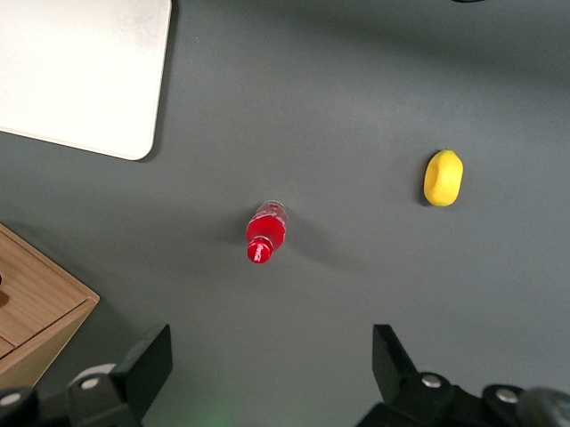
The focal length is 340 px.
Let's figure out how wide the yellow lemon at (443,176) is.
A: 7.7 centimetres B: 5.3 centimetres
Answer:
B
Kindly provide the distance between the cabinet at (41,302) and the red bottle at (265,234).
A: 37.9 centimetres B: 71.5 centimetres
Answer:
A
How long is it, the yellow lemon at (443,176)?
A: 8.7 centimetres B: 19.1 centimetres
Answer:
A
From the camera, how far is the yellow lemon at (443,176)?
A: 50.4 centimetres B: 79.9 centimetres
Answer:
A
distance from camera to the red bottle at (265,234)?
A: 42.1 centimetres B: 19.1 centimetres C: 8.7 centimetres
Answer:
A
